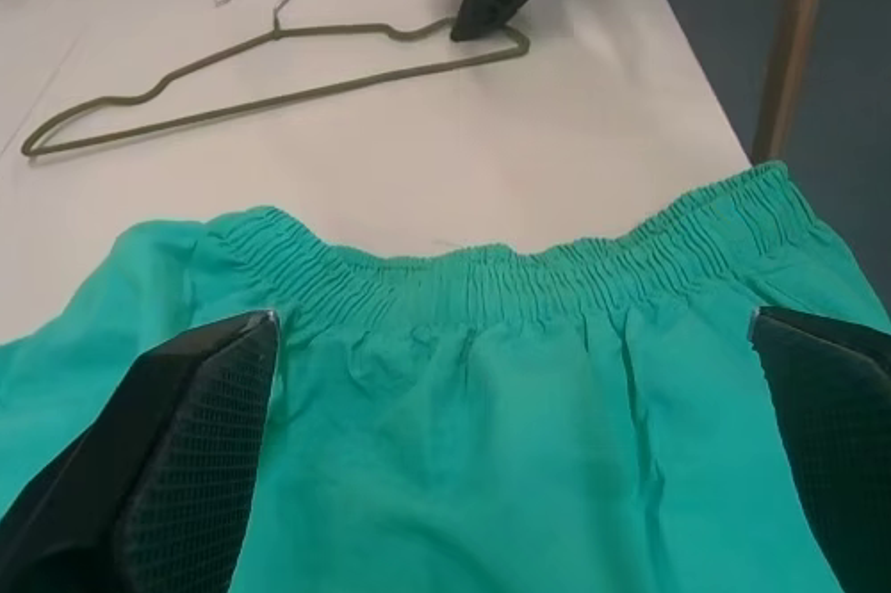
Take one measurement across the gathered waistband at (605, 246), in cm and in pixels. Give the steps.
Actual span ≈ 19.7 cm
Endpoints: (254, 277), (826, 227)
Span in the image = √((826 − 254)² + (277 − 227)²) = 574 px
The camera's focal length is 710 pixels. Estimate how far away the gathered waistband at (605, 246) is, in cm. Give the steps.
Distance = focal length × actual span / span in the image = 710 × 19.7 / 574 = 24.4 cm
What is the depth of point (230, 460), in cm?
8.4
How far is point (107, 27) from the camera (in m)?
0.461
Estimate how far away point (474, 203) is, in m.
0.301
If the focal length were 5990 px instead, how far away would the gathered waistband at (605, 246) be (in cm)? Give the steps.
Distance = focal length × actual span / span in the image = 5990 × 19.7 / 574 = 205.6 cm
